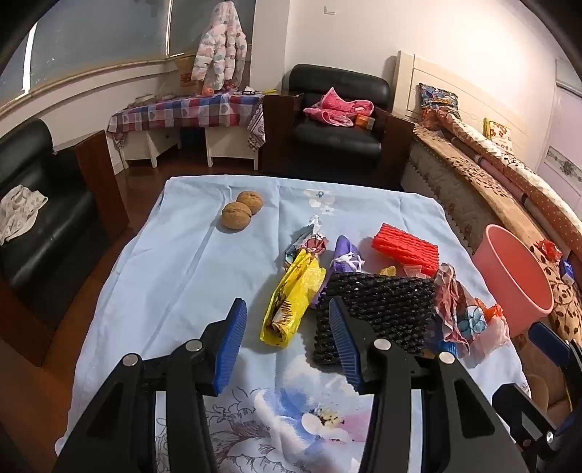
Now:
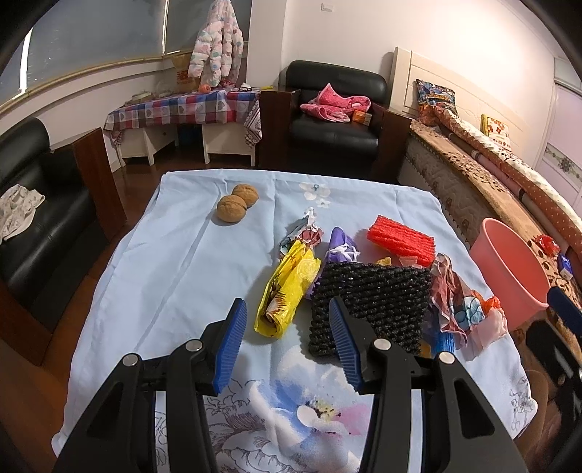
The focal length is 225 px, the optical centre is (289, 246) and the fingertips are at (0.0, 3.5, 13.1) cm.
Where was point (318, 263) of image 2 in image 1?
[324, 272]
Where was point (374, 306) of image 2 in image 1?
[379, 316]
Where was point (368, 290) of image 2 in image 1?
[373, 300]
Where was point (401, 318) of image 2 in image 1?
[405, 328]
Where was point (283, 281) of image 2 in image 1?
[289, 291]
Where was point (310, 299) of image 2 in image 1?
[315, 309]
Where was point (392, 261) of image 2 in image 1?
[396, 270]
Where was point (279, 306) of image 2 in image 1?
[285, 316]
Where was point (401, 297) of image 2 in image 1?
[406, 307]
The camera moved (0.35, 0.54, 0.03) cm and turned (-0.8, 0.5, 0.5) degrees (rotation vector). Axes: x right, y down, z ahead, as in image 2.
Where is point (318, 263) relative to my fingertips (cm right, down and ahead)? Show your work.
Match in image 1: (324, 272)
Lens distortion: small
With the camera's turn undone = (324, 272) rotated by (0.8, -0.5, -0.5) degrees = (322, 268)
Disparity in y = 268 - 263 = 5 px, too small to triangulate
Depth by eye: about 22.1 cm
Right of the camera = (x - centre x) * depth / focal length = (318 - 289) * 22.1 / 225 = 2.8 cm
Down from the camera = (y - centre y) * depth / focal length = (263 - 246) * 22.1 / 225 = 1.7 cm
From the fingertips = (right, down, depth) - fingertips = (2.8, 1.7, 22.1) - (0.0, 3.5, 13.1) = (2.8, -1.8, 9.0) cm
If I closed now, would that point be between the fingertips? no
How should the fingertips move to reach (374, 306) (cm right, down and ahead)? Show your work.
Match in image 1: (379, 316)
Lens distortion: small
With the camera's turn undone = (379, 316) rotated by (0.8, -0.5, -0.5) degrees = (377, 312)
Disparity in y = 312 - 306 = 6 px, too small to triangulate
Depth by eye: about 16.5 cm
Right of the camera: about 6.8 cm
Down from the camera: about 4.7 cm
From the fingertips = (right, down, depth) - fingertips = (6.8, 4.7, 16.5) - (0.0, 3.5, 13.1) = (6.8, 1.2, 3.4) cm
If I closed now, would that point be between the fingertips? no
